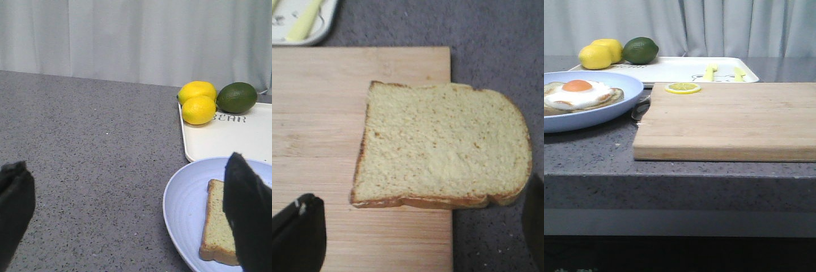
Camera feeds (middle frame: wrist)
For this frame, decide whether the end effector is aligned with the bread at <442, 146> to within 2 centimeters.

no

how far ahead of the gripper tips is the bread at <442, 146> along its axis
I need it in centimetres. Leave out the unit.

13.4

